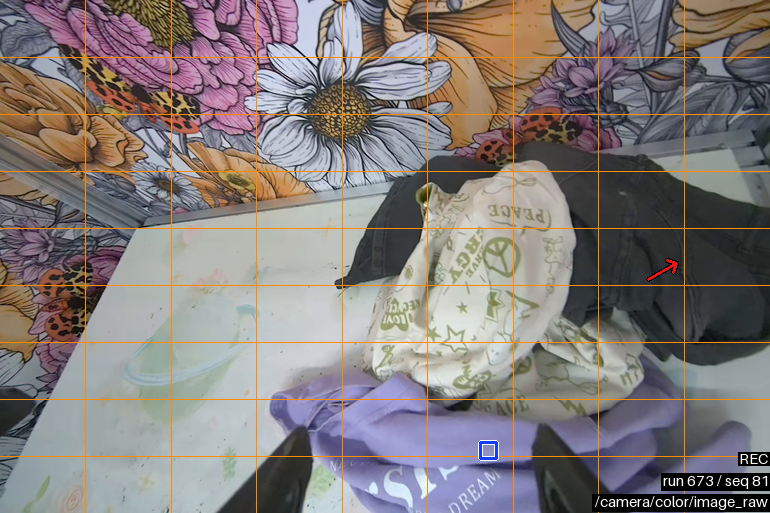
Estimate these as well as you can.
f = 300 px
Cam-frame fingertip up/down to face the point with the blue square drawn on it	down
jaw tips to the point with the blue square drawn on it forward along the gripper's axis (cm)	7.9
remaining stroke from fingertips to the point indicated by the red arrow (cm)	14.8
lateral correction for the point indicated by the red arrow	right
